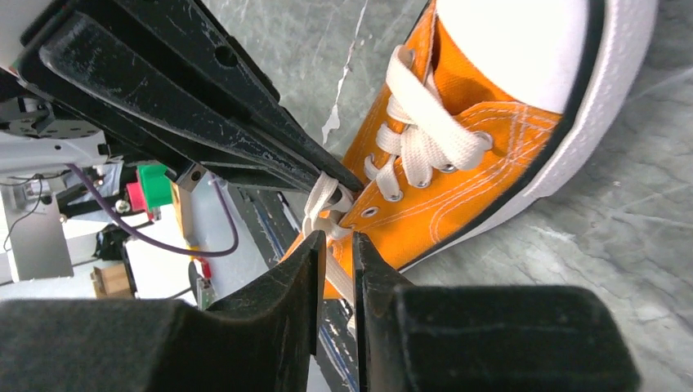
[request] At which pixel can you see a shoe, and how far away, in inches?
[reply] column 466, row 164, 4.8 inches
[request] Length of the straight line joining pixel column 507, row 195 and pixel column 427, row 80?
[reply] My estimate is 2.1 inches.
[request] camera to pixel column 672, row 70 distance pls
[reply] Approximately 4.4 inches.
